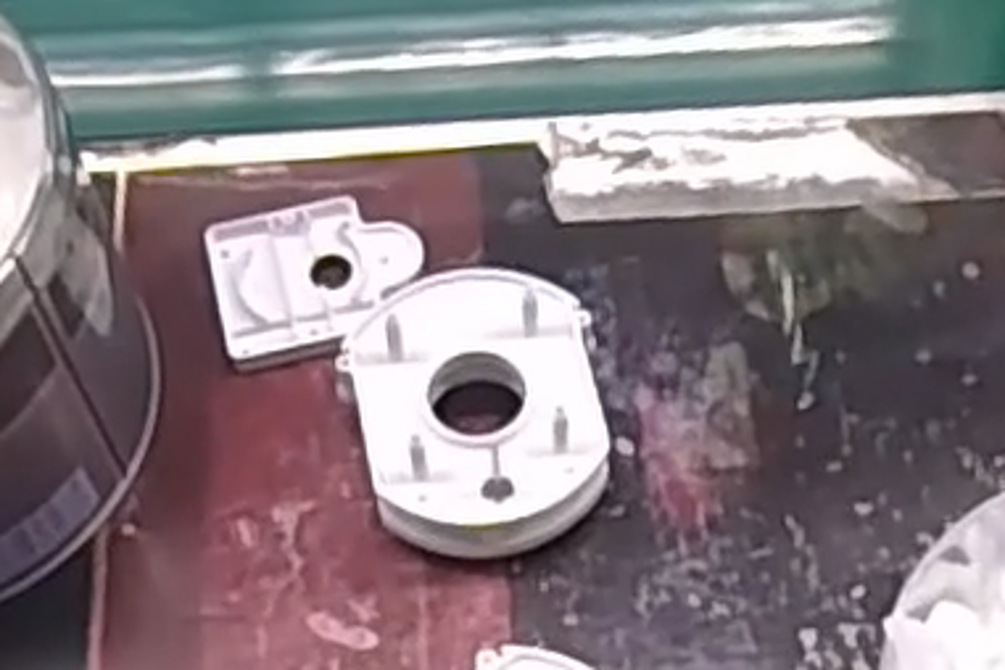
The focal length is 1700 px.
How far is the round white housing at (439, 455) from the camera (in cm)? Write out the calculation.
Edges: (474, 267), (474, 561)
Real size ≈ 7.3 cm
Apparent size = 561 − 267 = 294 px
Distance from the camera = focal length × real size ÷ apparent size = 1700 × 7.3 ÷ 294 = 42.2 cm
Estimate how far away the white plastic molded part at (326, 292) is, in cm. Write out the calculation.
Edges: (214, 300), (424, 252)
Real size ≈ 5.9 cm
Apparent size = √((424 − 214)² + (300 − 252)²) = 215 px
Distance from the camera = focal length × real size ÷ apparent size = 1700 × 5.9 ÷ 215 = 46.7 cm
